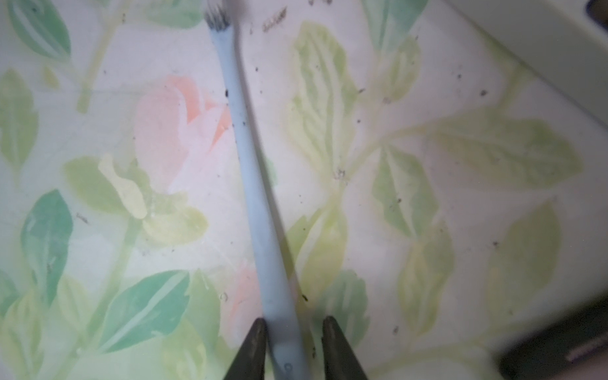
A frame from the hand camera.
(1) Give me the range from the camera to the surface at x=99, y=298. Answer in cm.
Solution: In this image, the depth of the surface at x=99, y=298 is roughly 9 centimetres.
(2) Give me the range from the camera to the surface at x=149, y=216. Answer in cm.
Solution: In this image, the depth of the surface at x=149, y=216 is roughly 9 centimetres.
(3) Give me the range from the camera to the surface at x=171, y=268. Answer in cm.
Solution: In this image, the depth of the surface at x=171, y=268 is roughly 9 centimetres.
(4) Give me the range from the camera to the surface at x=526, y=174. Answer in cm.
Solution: In this image, the depth of the surface at x=526, y=174 is roughly 9 centimetres.
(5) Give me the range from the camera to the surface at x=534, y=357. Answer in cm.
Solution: In this image, the depth of the surface at x=534, y=357 is roughly 9 centimetres.
